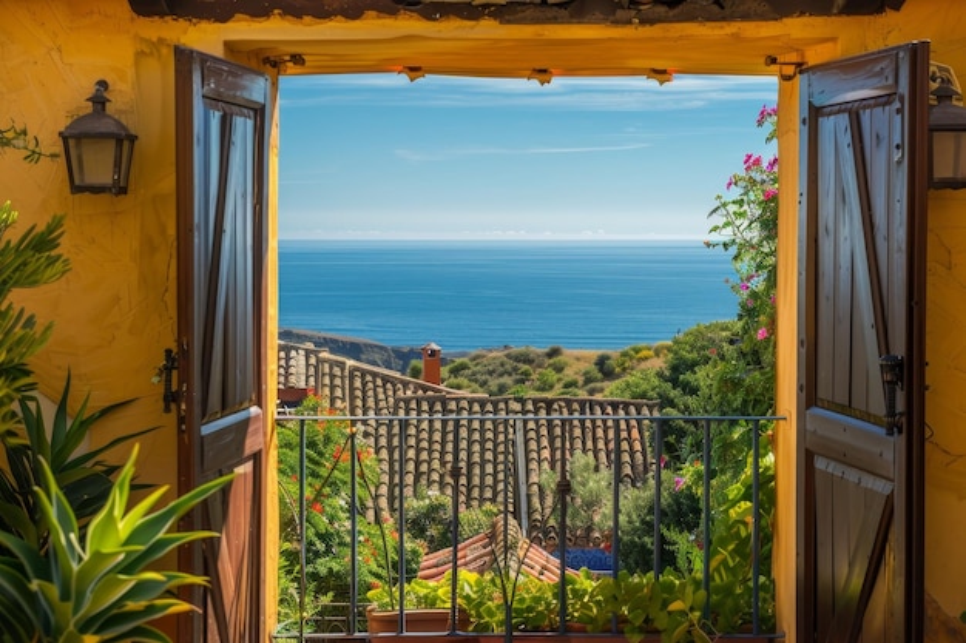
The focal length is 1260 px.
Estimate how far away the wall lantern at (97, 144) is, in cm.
412.5
